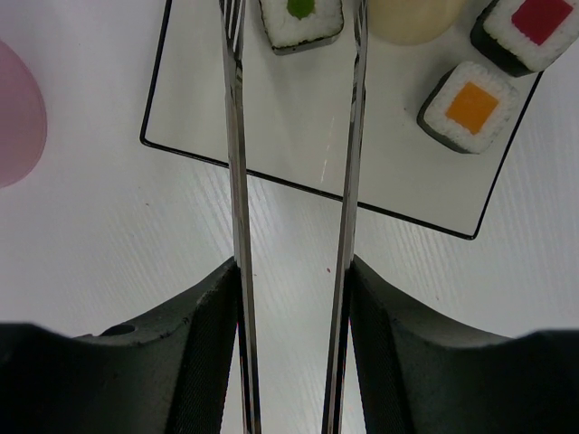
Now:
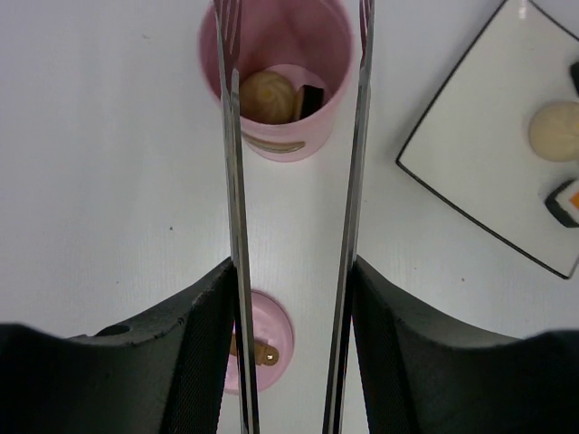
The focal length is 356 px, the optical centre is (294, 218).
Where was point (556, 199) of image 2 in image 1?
[426, 117]
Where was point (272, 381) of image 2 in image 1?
out of view
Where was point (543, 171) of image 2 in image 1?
[404, 66]
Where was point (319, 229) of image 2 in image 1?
[103, 261]
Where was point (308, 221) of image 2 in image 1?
[83, 257]
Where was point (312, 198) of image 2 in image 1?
[73, 223]
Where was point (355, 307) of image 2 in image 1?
on the gripper
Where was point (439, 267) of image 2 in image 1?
[287, 263]
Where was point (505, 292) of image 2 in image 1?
[394, 270]
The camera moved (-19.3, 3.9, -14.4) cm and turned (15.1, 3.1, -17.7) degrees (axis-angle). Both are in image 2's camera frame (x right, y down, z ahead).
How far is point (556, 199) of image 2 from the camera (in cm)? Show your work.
Match in image 1: (426, 117)
Lens distortion: small
Corrected for the turn = (426, 117) rotated by (-15.1, -3.1, 17.7) degrees = (411, 253)
Parallax in x = 411 - 556 = -145 px
Pixels from centre = 411 - 294 = 117 px
Depth = (focal length * move right - pixels from centre * move ahead) / parallax = (356 * (-19.3) - 117 * (-14.4)) / (-145) = (-6870.8 - (-1684.8)) / (-145) = -5186 / (-145) = 35.8 cm
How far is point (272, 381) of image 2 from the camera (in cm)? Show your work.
Match in image 1: out of view, so can't triangulate
Depth: about 37.0 cm
